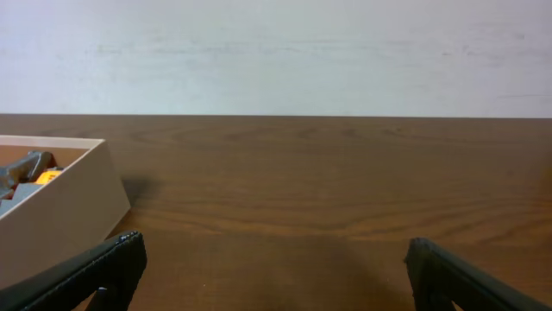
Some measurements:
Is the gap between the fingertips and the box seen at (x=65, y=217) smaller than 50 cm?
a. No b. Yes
b. Yes
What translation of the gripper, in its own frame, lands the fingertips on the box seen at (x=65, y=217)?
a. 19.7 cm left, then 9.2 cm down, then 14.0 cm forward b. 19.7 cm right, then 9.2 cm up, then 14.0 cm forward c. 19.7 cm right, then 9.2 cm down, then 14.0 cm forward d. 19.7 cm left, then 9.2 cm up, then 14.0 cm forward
a. 19.7 cm left, then 9.2 cm down, then 14.0 cm forward
